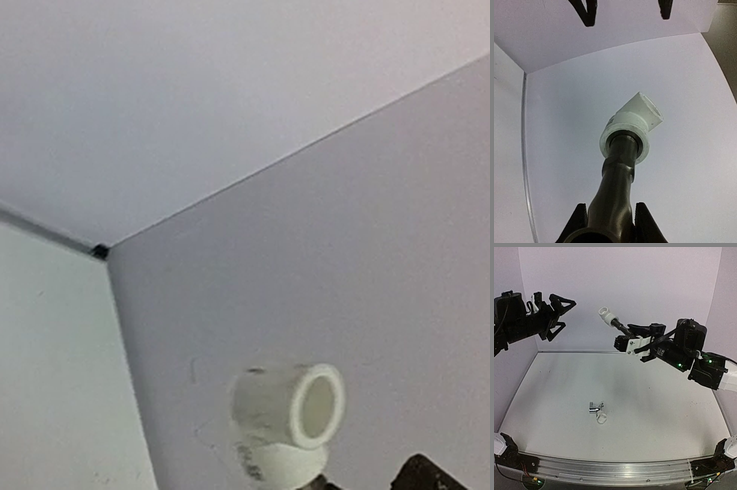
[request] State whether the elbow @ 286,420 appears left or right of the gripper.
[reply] right
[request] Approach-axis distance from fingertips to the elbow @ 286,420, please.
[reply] approximately 6.2 centimetres
